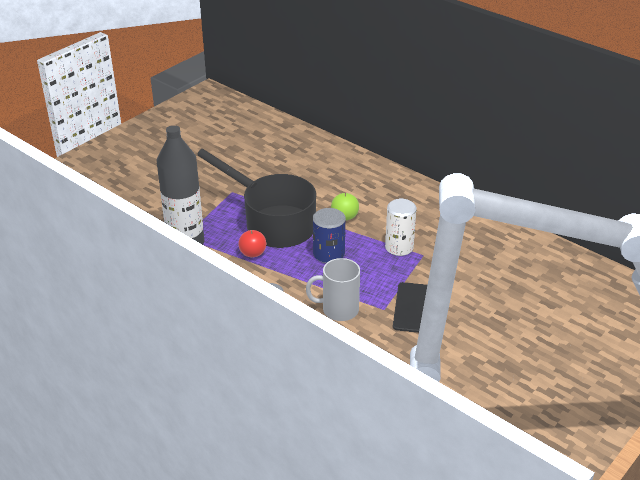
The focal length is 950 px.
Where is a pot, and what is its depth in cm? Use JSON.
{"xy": [274, 201], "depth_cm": 234.7}
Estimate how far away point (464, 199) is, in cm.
148.7
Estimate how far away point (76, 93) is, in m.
3.571
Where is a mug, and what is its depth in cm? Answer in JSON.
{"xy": [338, 289], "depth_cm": 198.3}
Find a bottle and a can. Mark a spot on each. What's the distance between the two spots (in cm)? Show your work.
Bottle: pixel (180, 186), depth ≈ 210.1 cm
Can: pixel (400, 227), depth ≈ 215.2 cm
Offset across the image ≈ 49.8 cm
Depth offset = 215.2 - 210.1 = 5.1 cm
Total distance = √(offset across the image² + depth offset²) = √(49.8² + 5.1²) = 50.1 cm
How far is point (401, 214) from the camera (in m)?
2.132
